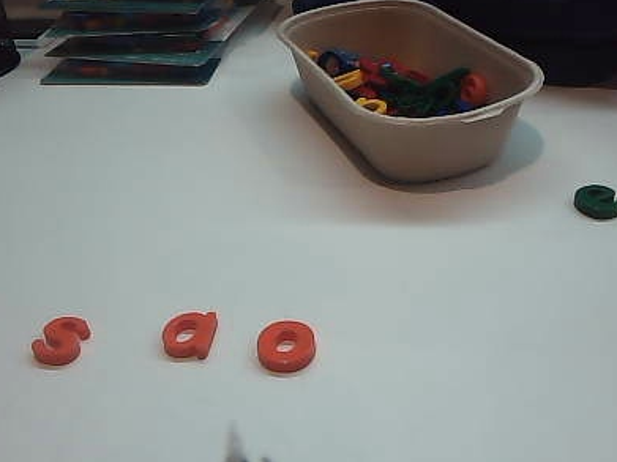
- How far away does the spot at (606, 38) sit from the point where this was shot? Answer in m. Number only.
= 0.458
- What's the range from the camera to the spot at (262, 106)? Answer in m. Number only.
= 0.493
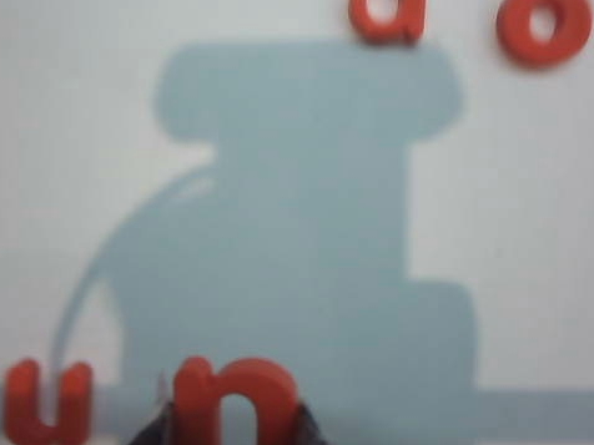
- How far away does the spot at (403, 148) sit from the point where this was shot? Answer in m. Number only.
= 0.158
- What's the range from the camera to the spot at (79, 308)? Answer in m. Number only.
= 0.159
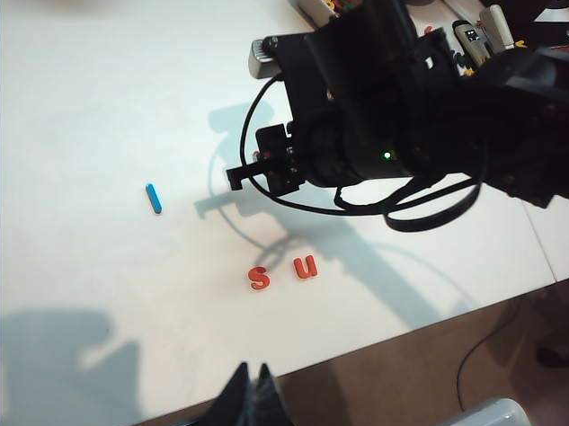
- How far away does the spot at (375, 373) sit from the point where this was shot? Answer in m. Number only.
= 1.240
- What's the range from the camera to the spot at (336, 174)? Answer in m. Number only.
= 0.313
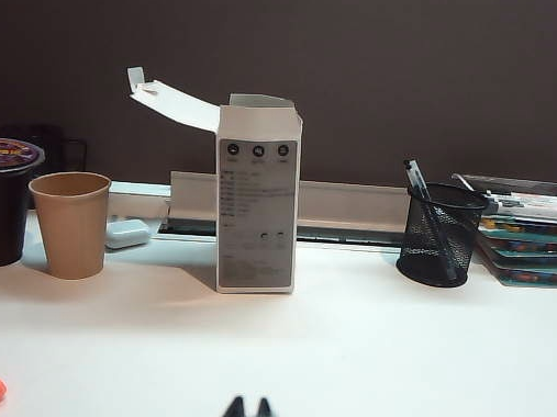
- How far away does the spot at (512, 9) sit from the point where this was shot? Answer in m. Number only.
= 0.653
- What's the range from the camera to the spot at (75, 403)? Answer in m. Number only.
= 0.354
